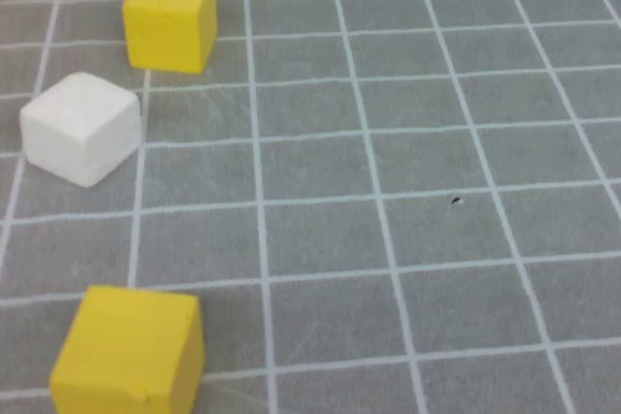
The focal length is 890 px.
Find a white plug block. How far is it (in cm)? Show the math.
Pixel: (83, 130)
Edge pixels: (28, 103), (132, 151)
Span in the image = √((132 - 28)² + (151 - 103)²) = 115 px
Real span ≈ 4.6 cm
Distance from the camera = focal length · real span / span in the image = 890 · 4.6 / 115 = 35.6 cm
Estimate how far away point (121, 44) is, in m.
0.45
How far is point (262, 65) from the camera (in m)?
0.44
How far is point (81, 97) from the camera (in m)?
0.37
